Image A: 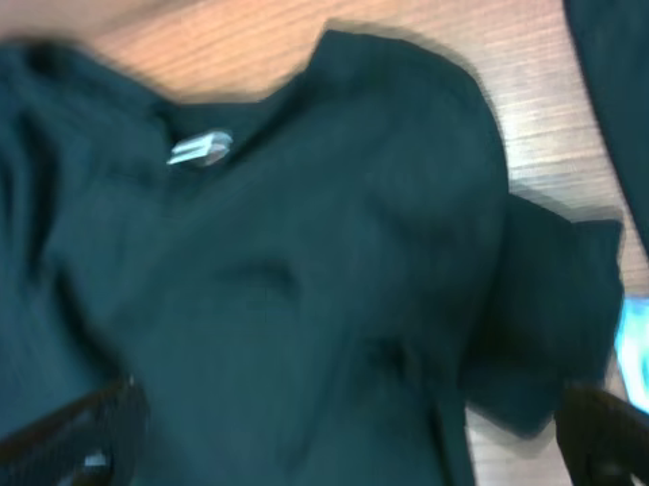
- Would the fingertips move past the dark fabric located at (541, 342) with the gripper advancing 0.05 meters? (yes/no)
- No.
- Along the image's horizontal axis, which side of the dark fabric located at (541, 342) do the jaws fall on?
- Left.
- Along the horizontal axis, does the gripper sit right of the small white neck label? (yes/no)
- Yes.
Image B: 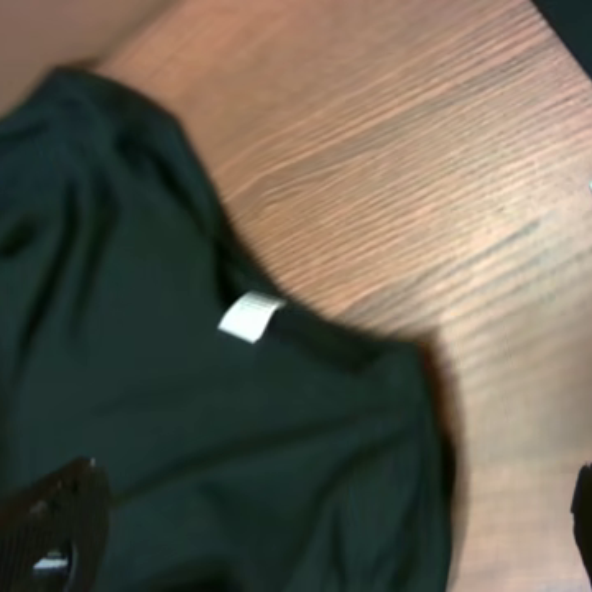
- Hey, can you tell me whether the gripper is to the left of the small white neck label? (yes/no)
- No.
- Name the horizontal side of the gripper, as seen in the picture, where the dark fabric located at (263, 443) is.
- Left.
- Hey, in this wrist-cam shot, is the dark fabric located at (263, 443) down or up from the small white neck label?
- Down.
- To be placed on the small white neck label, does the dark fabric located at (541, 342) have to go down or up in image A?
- Up.
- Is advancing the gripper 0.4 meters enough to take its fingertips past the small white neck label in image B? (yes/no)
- Yes.
